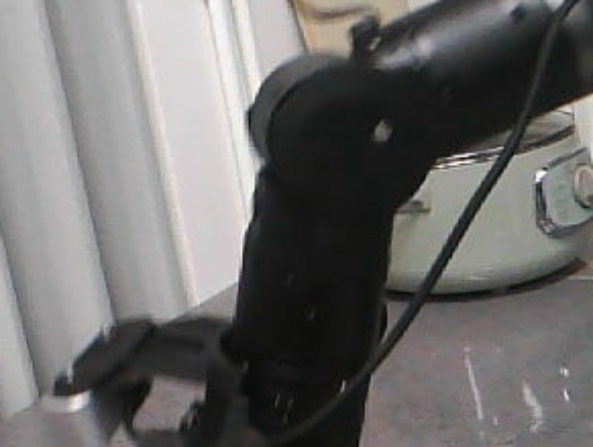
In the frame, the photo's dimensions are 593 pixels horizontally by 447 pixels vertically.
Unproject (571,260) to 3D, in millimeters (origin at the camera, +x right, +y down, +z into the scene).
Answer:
(260, 35, 992)

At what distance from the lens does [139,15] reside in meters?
1.046

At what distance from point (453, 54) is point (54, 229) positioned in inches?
26.70

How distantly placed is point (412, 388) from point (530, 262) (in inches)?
8.87

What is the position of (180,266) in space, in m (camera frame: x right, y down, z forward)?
(-0.127, 0.047, 1.094)

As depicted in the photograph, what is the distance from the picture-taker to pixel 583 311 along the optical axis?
90.4 centimetres

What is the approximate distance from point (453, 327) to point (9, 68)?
0.470 m

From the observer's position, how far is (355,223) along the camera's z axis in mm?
352

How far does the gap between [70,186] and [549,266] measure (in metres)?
0.461

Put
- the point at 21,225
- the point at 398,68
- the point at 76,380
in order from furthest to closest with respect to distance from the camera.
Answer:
1. the point at 21,225
2. the point at 76,380
3. the point at 398,68

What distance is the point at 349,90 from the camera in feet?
1.104

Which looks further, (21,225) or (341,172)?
(21,225)

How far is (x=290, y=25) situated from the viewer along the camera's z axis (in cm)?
126.9

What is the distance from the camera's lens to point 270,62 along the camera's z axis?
1231 millimetres

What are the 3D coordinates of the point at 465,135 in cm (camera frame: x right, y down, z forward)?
(5.6, -3.0, 34.5)

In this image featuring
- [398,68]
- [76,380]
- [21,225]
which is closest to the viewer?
[398,68]

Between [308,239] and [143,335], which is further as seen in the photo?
[143,335]

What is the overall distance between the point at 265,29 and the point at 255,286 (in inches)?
35.06

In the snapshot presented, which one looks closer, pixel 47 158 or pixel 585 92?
pixel 585 92

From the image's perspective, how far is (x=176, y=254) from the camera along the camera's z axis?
1089mm

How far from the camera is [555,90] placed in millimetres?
346

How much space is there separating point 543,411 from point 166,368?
418 mm

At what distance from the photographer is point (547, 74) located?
342 mm
